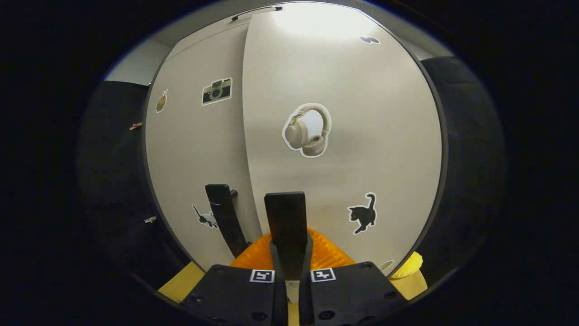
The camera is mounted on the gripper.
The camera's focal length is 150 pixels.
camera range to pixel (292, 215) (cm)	10.2
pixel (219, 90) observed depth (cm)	16.9
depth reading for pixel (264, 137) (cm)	13.5
